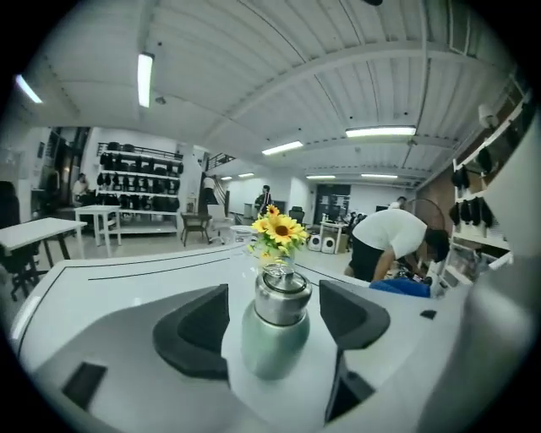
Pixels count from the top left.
Query: Can you tell how far point (x=331, y=126) is from the camera? Roughly is fine. Tell me briefly.
Result: Relative to the camera, point (x=331, y=126) sits at a depth of 2.2 m.
Query: Does point (x=182, y=123) fall at a range of less than 1 m from the camera?
Result: No.
Query: Based on this photo, what's the distance between point (x=331, y=126) and point (x=243, y=291)? Roughly is fine. Tell me briefly.
Result: The distance from point (x=331, y=126) to point (x=243, y=291) is 3.1 m.
Query: How much distance separates the camera from point (x=199, y=282)? Roughly is fine. Tell me briefly.
Result: Point (x=199, y=282) has a depth from the camera of 0.3 m.
Query: How far from the camera would you say point (x=226, y=184) is? Roughly is fine. Tell me briefly.
Result: From the lens, point (x=226, y=184) is about 5.8 m away.
Query: how far away is point (x=243, y=291) from the camera in this shot
Roughly is fine. Tell me briefly.
Result: Along the camera's viewing axis, point (x=243, y=291) is 0.3 m out.
Query: What's the camera's distance to point (x=263, y=131)? Roughly is fine. Tell me briefly.
Result: The camera is separated from point (x=263, y=131) by 2.8 m.
Query: How far does point (x=368, y=150) lie from the point of view of this shot? Roughly is fine. Tell me briefly.
Result: From the viewpoint of this photo, point (x=368, y=150) is 2.7 m away.
